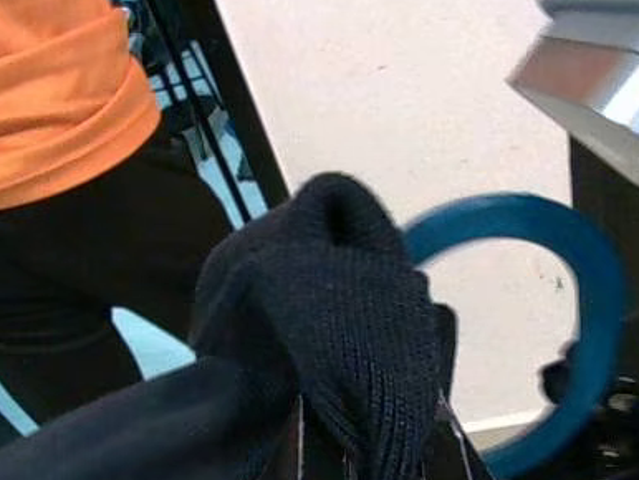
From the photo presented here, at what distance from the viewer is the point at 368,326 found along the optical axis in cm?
8.2

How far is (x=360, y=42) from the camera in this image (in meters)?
0.73

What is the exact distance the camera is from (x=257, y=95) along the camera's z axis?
2.554 ft

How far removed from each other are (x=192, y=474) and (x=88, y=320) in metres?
0.67

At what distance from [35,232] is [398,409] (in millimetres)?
626

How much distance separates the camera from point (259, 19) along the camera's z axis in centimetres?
73.3

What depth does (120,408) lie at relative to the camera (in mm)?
125

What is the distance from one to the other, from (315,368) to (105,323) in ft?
2.38

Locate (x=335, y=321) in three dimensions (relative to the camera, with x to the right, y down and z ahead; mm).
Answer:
(2, 10, 82)

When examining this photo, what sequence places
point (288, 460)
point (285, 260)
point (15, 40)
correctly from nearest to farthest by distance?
point (288, 460), point (285, 260), point (15, 40)

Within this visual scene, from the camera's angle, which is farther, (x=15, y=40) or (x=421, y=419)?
(x=15, y=40)

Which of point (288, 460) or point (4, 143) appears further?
point (4, 143)

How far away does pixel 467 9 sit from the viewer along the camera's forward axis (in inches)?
27.81

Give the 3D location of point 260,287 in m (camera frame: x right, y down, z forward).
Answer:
(-0.009, 0.007, 0.098)

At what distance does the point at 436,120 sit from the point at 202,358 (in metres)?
0.68

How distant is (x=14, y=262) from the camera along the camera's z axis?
64.4 centimetres

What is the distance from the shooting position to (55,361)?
72.9 centimetres

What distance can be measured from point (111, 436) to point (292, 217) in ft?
0.17

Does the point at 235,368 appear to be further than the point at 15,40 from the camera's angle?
No

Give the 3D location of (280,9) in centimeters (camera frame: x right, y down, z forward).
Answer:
(-4.3, -24.5, 72.4)

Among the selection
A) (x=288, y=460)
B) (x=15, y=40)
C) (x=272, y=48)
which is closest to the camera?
(x=288, y=460)

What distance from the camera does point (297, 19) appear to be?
0.73 m

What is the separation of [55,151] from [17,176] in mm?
40
